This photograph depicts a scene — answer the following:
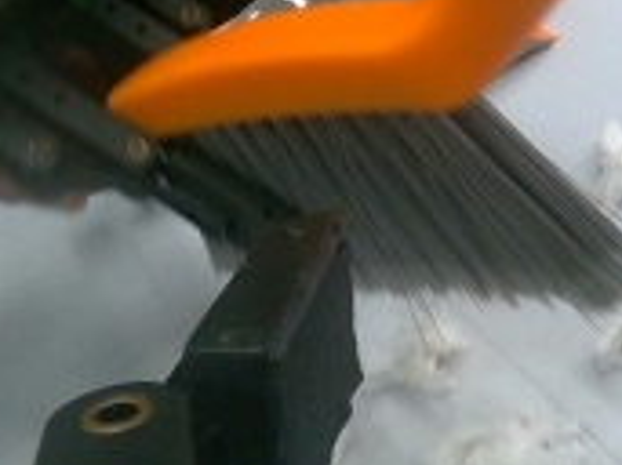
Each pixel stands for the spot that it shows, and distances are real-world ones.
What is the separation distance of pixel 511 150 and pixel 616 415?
4.32 inches

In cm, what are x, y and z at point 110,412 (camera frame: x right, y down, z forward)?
(-1.7, 1.6, 7.4)

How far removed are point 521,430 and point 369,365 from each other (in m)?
0.07

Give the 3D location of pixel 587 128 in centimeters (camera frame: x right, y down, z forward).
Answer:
(12.5, -4.7, 34.4)

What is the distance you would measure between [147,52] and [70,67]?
0.072 ft

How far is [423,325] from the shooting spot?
30.9cm

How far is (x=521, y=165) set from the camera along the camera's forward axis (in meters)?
0.19

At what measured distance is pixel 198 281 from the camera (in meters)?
0.39

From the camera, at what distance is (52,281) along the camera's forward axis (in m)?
0.44

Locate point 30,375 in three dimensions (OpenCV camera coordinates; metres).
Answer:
(-0.124, 0.065, 0.393)

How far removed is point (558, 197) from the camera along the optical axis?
18.7 cm

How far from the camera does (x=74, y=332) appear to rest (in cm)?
40.3

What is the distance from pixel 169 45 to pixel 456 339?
0.481 ft

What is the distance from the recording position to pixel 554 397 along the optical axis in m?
0.26

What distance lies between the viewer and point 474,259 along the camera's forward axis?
20.3 centimetres

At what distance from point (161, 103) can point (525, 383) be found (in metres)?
0.15

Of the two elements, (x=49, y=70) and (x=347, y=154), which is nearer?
(x=347, y=154)

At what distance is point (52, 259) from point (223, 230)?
0.26 meters

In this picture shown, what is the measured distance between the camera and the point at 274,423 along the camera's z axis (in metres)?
0.07
